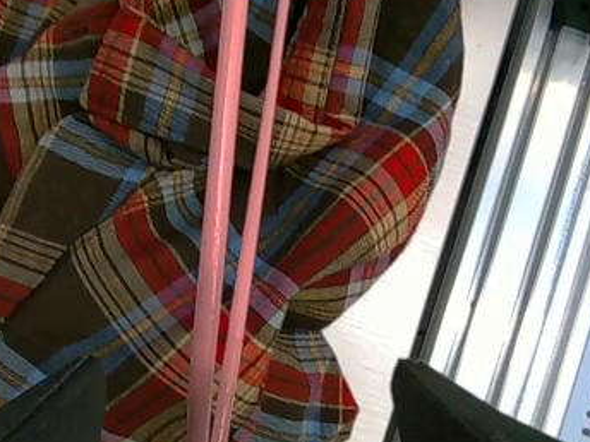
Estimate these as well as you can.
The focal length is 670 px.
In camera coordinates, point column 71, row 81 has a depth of 0.34 m.
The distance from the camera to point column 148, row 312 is 0.30 m.
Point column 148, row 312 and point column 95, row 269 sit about 0.03 m from each other.
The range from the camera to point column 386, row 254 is 0.32 m.
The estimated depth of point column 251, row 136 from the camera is 0.32 m.
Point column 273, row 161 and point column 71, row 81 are 0.11 m apart.
